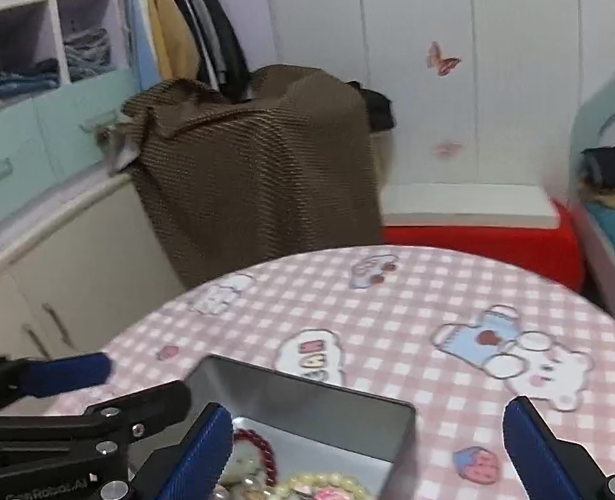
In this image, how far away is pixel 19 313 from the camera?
2.216 feet

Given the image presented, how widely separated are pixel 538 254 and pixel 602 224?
0.804 ft

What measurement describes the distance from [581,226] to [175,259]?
4.442 feet

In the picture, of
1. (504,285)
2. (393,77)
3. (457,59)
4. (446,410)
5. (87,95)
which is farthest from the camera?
(393,77)

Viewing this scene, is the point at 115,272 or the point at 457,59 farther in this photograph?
the point at 457,59

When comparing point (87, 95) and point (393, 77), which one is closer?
point (87, 95)

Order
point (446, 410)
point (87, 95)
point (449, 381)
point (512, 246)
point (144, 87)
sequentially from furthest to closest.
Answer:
point (512, 246) > point (144, 87) > point (87, 95) > point (449, 381) > point (446, 410)

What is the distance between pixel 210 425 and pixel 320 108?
970mm

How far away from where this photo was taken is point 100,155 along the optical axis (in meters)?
1.002

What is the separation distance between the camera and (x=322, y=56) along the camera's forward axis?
1.450 metres

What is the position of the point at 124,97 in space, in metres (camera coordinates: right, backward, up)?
(-0.557, -1.057, 0.468)

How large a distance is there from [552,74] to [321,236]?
1079 millimetres

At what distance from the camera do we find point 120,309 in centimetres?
96.2

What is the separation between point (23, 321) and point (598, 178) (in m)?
1.629

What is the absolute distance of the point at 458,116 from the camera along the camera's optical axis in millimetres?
1391

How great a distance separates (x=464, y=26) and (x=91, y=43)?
124.1cm

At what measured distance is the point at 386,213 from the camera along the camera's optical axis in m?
1.374

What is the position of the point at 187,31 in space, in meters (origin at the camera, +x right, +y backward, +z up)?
(-0.414, -1.143, 0.729)

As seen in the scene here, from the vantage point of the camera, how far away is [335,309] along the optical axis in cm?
38.5

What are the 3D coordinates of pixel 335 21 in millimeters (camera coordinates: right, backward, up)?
(76, -1365, 887)

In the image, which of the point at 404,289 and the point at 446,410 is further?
the point at 404,289

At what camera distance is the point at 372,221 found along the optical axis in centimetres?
124.4

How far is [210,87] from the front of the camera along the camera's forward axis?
4.046ft
